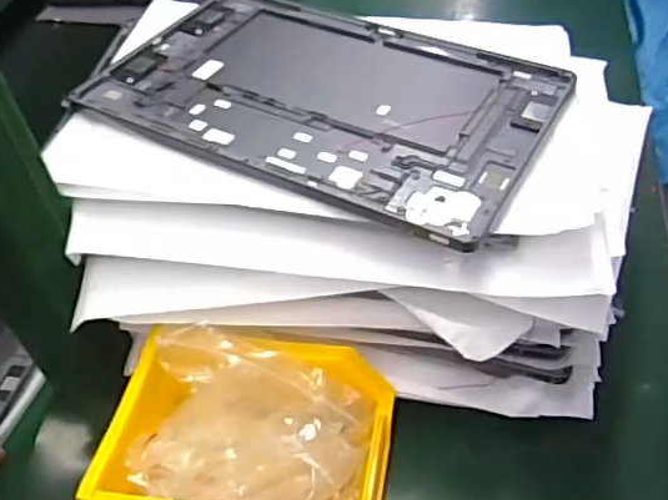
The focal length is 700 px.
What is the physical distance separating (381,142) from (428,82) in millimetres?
67

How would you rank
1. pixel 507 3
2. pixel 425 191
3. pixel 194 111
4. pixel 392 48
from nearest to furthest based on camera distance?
pixel 425 191 < pixel 194 111 < pixel 392 48 < pixel 507 3

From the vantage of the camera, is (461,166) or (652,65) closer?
(461,166)

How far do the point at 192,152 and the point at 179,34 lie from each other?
0.436 ft

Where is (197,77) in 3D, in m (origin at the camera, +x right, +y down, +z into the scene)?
(-0.084, -0.106, 0.429)

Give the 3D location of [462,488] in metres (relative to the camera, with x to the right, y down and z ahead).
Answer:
(0.078, 0.145, 0.430)

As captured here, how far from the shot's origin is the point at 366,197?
34.8 centimetres

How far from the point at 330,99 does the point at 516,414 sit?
21.1cm

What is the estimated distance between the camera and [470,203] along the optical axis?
34.7 centimetres

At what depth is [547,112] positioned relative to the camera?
39.4 centimetres

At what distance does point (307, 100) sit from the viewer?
1.356 feet

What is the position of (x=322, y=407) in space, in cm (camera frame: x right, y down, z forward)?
(-0.6, 8.4, 37.6)

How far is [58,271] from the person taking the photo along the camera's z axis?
1.189 feet

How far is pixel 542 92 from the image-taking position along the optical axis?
41.1 centimetres

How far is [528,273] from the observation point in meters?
0.34

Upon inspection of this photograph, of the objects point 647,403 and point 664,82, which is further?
point 664,82

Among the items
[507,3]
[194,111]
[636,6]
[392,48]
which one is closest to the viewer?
[194,111]

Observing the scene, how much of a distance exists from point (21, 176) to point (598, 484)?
349mm

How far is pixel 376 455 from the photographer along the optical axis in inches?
15.19

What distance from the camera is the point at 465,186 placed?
357mm

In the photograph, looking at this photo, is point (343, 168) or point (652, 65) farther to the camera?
point (652, 65)

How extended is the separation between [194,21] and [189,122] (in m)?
0.12
